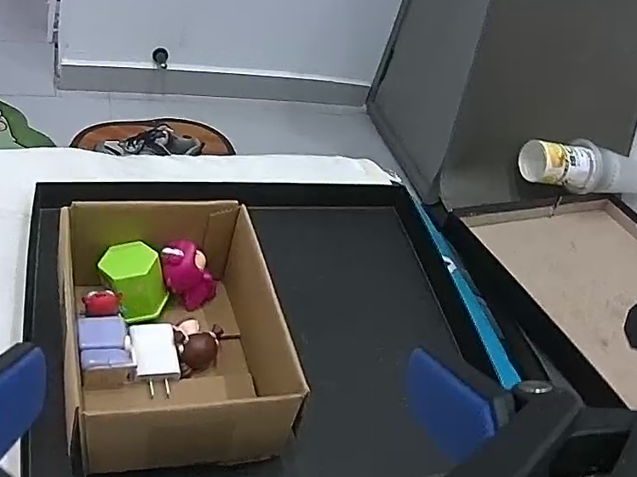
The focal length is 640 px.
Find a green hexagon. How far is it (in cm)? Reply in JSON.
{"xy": [132, 278], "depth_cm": 52.1}
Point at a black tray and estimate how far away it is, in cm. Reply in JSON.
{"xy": [347, 264], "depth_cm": 66.8}
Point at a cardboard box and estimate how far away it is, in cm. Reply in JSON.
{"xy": [279, 366], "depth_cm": 46.3}
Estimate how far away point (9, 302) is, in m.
0.551
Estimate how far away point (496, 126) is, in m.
0.877
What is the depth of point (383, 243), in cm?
69.9
